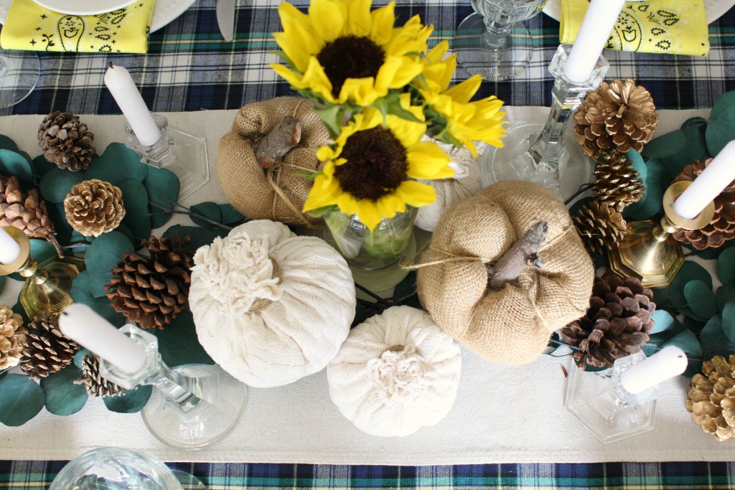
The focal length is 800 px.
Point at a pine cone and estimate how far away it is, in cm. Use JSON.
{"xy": [611, 322], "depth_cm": 80.2}
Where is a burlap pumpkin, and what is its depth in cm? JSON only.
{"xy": [509, 305], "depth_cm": 73.3}
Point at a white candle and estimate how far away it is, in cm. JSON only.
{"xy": [101, 338], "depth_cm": 65.5}
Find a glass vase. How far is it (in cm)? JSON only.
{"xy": [372, 240], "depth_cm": 79.8}
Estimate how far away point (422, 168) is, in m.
0.69
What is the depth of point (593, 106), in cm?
88.0
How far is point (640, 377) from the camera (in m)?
0.75
